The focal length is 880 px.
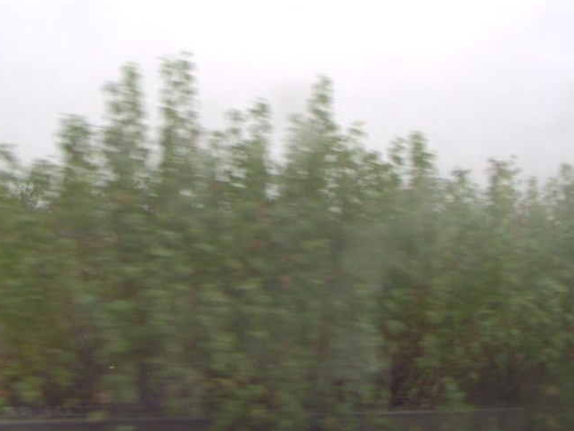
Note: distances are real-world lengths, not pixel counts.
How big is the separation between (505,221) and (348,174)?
1.19 metres

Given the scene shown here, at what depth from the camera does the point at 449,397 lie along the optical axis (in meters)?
3.48

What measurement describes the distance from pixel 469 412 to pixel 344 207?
38.8 inches

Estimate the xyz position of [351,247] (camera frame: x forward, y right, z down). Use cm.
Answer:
(345, 24, 12)

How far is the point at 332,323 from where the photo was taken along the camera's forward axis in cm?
315

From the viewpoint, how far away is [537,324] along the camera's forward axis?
4.06 metres

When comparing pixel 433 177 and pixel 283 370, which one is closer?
pixel 283 370

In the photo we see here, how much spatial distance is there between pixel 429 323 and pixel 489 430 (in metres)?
0.51

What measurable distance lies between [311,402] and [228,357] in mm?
529

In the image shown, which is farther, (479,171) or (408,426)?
(479,171)

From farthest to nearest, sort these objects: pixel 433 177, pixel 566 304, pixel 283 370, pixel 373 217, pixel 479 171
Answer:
pixel 479 171
pixel 566 304
pixel 433 177
pixel 373 217
pixel 283 370

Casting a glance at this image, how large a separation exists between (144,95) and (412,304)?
141 centimetres

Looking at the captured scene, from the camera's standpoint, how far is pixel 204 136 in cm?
325

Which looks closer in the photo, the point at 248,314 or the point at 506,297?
the point at 248,314

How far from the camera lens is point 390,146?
387 cm

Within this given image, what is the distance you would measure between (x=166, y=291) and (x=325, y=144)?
3.11 feet

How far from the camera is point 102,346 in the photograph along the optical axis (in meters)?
3.21

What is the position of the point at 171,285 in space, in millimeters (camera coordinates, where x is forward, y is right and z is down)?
(2849, -376, 214)

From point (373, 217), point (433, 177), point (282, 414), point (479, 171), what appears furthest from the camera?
point (479, 171)

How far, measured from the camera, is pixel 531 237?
4.70m

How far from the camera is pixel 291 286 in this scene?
3.19m

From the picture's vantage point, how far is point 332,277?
343 cm

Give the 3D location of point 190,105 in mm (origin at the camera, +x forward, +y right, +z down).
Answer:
(3265, -358, -380)
